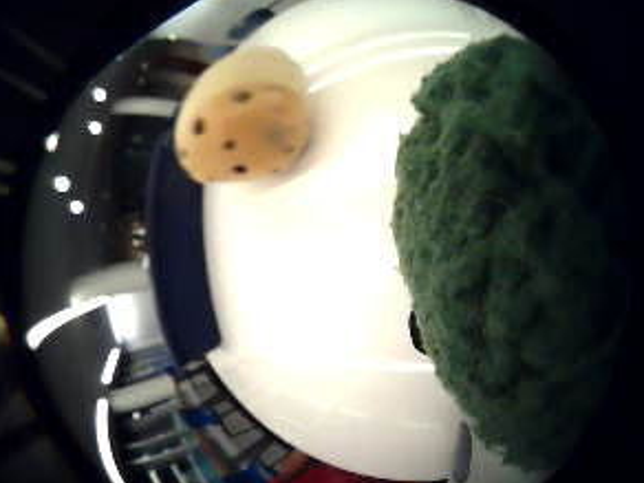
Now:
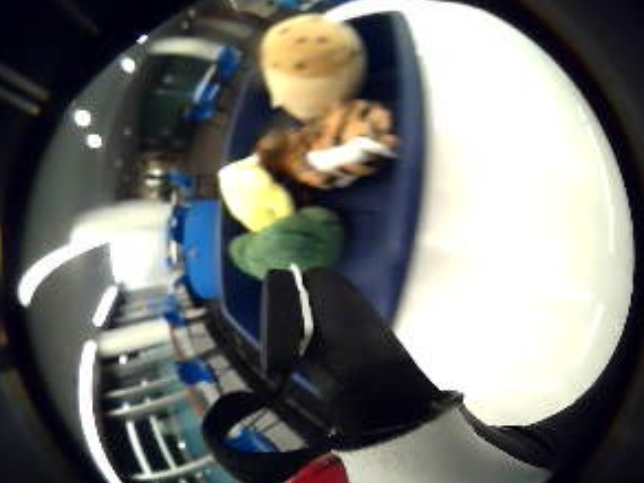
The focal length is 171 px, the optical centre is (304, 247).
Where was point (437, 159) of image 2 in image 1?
[212, 213]
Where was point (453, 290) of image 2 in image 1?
[236, 300]
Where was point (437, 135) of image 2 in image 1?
[212, 195]
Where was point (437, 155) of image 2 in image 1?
[212, 210]
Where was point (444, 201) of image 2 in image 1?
[218, 241]
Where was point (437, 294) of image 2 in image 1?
[232, 305]
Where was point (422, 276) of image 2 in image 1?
[223, 293]
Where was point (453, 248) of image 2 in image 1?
[227, 270]
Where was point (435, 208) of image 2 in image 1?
[216, 246]
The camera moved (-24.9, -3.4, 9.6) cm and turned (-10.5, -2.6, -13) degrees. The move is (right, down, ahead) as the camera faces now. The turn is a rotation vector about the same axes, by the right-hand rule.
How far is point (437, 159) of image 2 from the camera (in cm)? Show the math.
In image 1: (212, 213)
Lens distortion: too large to triangulate
Depth ≈ 13.6 cm
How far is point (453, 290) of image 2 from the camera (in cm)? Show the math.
In image 1: (236, 300)
Lens distortion: too large to triangulate
Depth ≈ 13.9 cm
